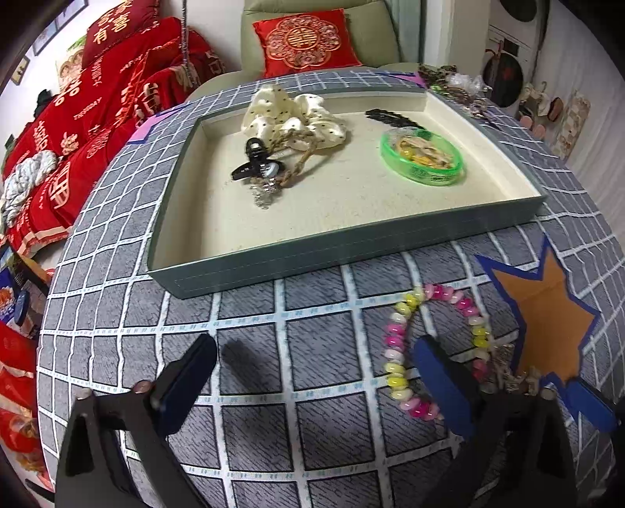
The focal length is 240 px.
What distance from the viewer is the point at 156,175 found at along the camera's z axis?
21.8 cm

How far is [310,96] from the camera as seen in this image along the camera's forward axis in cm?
19.0

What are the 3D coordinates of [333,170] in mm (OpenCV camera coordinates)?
(14, -78, 183)

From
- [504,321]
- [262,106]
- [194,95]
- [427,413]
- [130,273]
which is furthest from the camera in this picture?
[194,95]

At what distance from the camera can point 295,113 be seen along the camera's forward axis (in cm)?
19.2

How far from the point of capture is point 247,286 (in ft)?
0.450

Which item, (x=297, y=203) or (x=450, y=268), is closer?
(x=450, y=268)

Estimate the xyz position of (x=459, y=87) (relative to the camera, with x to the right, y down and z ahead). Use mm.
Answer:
(263, -329, 288)

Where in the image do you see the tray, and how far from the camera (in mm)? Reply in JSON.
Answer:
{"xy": [351, 242], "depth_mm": 121}

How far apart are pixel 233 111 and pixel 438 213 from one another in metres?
0.241

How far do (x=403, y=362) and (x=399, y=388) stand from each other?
1.5cm

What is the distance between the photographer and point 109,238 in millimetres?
175

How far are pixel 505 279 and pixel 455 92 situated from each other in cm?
38.4

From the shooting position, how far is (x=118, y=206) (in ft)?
0.659

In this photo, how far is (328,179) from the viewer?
6.98 inches

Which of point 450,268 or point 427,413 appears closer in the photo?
point 427,413

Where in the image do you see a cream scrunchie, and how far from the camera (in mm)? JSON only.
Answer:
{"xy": [297, 117], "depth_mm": 192}

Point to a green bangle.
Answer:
(424, 156)

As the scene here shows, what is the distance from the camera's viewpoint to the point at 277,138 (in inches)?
7.09

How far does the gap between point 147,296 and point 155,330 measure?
2.9 cm
